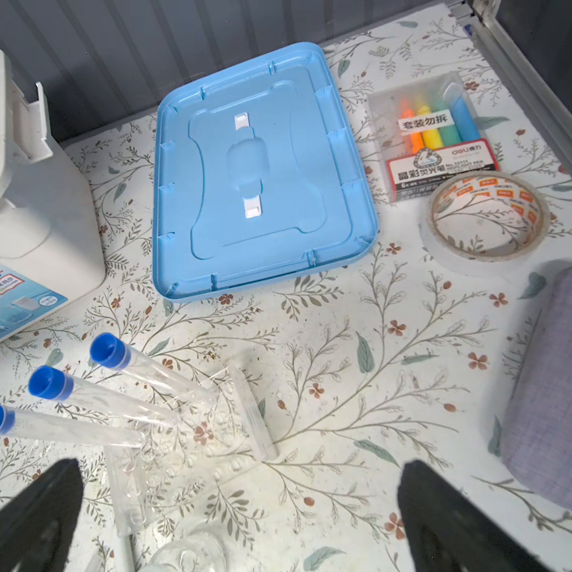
**Is the claim 'the tape roll is not on the left side of the photo' correct?**
yes

**Which half, bottom or top, does the tape roll occupy after the frame is given a three-quarter turn anticlockwise?**
bottom

